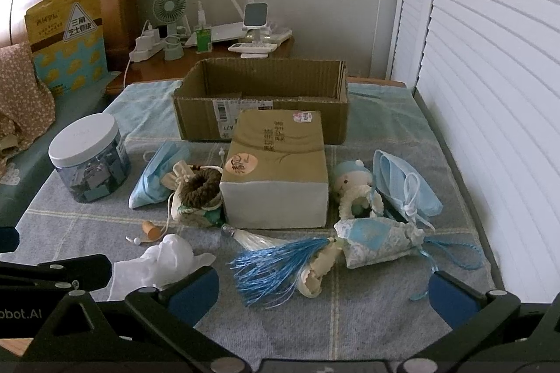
Q1. Splitting the photo down the middle, which half would be wrong to throw away if the light blue pouch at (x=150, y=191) is needed, right or left?
A1. left

Q2. Panning which way, right or left, would be sensible if you want the light blue pouch centred in the shot?
A2. left

